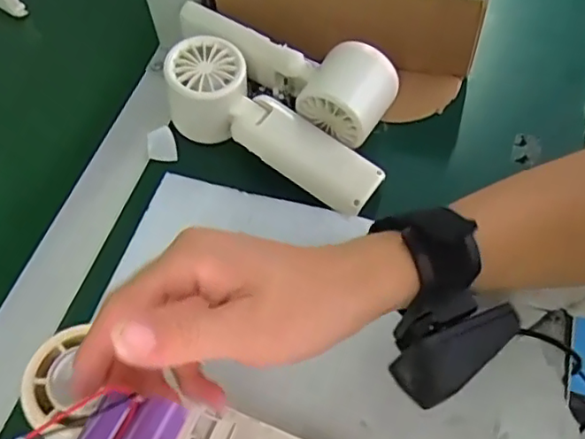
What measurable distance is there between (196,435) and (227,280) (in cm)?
10.8

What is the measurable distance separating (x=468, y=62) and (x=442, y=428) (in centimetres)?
26.2

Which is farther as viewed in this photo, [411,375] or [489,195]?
[489,195]

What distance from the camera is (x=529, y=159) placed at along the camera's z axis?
41.2 centimetres

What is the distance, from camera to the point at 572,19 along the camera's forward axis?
0.487 m

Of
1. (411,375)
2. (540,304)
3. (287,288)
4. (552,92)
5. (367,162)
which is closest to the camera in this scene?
(287,288)

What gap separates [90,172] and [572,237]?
0.325 metres

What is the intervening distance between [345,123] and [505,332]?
0.568ft

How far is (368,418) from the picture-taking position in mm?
320

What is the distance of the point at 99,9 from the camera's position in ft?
2.383

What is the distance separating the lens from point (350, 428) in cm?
31.8

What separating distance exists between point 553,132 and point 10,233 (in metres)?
0.753

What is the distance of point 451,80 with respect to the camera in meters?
0.451

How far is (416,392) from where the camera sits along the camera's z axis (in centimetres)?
27.8

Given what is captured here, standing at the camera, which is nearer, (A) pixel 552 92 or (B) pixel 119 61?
(A) pixel 552 92

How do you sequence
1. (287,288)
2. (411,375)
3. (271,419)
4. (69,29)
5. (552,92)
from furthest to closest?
(69,29) → (552,92) → (271,419) → (411,375) → (287,288)

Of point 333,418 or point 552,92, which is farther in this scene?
point 552,92

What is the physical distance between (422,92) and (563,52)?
117mm

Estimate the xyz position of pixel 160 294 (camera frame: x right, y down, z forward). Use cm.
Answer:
(-5.3, 3.0, 24.0)

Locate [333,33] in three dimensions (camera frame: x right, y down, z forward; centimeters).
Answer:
(2.9, -13.5, 42.5)

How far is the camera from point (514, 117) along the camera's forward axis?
433 millimetres

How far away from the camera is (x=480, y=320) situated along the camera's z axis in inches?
11.40

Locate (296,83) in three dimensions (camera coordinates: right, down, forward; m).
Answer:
(0.003, -0.096, 0.416)
